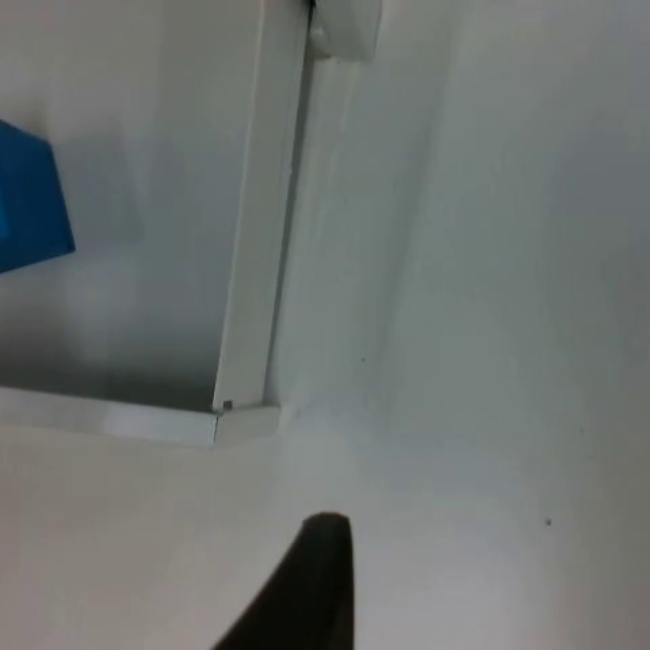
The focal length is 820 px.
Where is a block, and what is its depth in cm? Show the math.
Pixel: (4, 197)
Edges: (15, 127), (15, 268)
Size in the image = 268 - 127 = 141 px
Real size: about 5.9 cm
Distance = focal length * real size / size in the image = 820 * 5.9 / 141 = 34.3 cm
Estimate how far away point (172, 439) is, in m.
0.283
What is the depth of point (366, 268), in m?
0.354
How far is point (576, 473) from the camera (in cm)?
32.9
